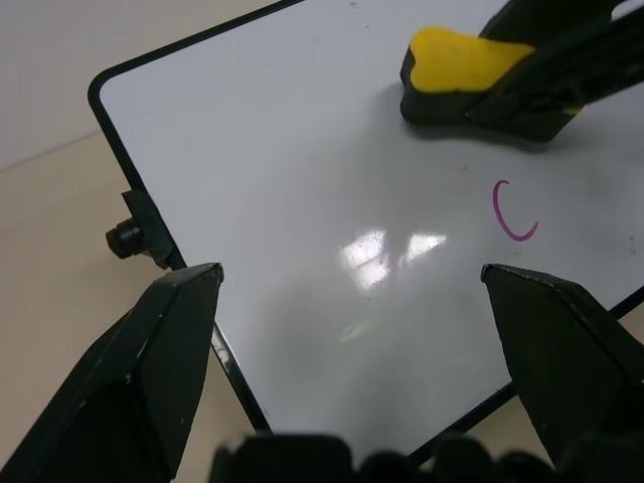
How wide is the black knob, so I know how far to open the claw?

Around 1.3 cm.

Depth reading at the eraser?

Around 15.0 cm.

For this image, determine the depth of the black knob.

Around 14.9 cm.

